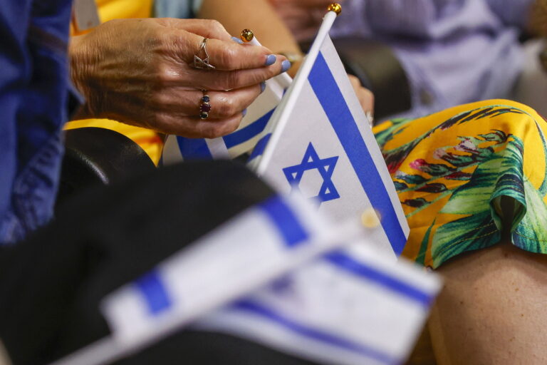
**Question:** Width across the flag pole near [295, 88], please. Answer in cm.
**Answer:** ~0.9 centimetres

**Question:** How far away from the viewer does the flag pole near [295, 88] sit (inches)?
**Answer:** ~30.4 inches

